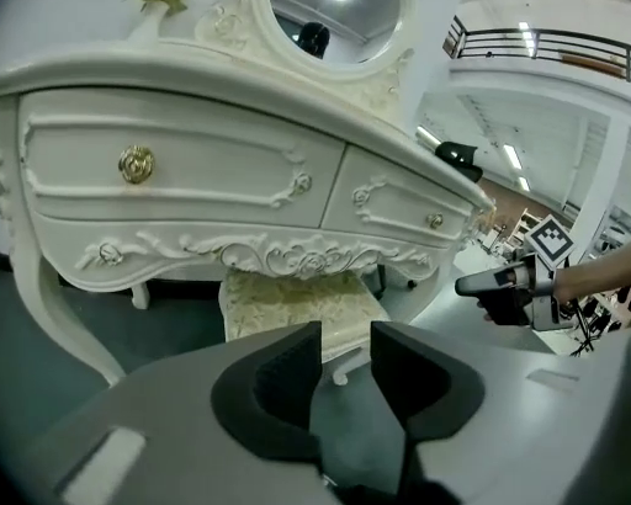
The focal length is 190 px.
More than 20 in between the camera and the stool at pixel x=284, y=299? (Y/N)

N

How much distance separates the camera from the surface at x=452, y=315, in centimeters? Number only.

109.2

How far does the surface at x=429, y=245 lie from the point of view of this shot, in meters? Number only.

0.339

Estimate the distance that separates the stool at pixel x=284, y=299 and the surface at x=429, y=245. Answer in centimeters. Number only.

32.0

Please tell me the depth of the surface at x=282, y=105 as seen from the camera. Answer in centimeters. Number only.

13.8

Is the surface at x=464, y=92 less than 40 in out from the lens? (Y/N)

N

